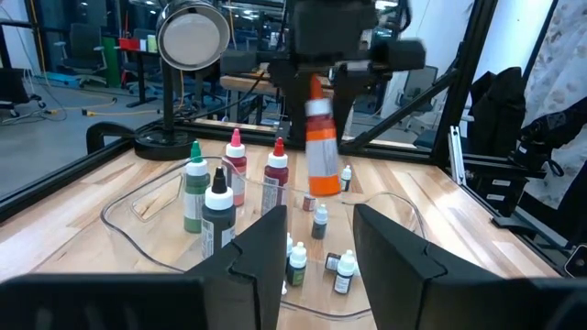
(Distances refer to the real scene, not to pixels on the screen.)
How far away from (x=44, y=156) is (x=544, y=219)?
4319 mm

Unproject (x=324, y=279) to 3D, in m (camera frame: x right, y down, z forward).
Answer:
(0.032, 0.128, 0.341)

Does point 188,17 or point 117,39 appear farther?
point 117,39

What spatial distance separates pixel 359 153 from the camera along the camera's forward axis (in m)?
0.783

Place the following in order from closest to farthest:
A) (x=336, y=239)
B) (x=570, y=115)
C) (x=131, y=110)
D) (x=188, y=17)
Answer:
(x=336, y=239), (x=188, y=17), (x=570, y=115), (x=131, y=110)

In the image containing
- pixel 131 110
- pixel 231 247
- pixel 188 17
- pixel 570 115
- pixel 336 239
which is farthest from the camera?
pixel 131 110

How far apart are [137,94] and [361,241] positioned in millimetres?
5045

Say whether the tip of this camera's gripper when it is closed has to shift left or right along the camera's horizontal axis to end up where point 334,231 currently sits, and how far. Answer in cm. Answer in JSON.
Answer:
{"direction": "right", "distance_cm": 4.6}

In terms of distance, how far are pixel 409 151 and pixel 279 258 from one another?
812 mm

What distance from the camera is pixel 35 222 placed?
1.222 ft

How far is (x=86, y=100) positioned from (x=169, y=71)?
4.294 meters

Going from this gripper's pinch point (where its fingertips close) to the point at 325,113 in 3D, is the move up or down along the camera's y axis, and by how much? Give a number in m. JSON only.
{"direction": "up", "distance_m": 0.071}

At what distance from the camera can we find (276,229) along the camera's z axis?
8.4cm

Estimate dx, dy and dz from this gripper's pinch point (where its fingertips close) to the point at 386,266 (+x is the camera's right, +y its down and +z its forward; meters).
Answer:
(0.013, 0.006, -0.033)

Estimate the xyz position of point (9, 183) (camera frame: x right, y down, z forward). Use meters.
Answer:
(-1.908, 0.104, 1.958)

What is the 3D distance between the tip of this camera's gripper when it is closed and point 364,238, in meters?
0.021

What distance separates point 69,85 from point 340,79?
5.195 meters

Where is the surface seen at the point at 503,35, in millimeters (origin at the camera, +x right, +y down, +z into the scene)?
(2249, -1445, 3188)

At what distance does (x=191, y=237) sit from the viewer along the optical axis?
38.4cm

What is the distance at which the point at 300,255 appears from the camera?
31.6 centimetres

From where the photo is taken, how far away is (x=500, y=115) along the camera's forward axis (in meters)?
2.024

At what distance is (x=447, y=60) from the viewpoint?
13.643 feet

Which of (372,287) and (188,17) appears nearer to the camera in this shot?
(372,287)

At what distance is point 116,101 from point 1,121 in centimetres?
134.6

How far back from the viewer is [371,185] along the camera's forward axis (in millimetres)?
614

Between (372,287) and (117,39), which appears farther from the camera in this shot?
(117,39)

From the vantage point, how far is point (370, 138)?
0.795m
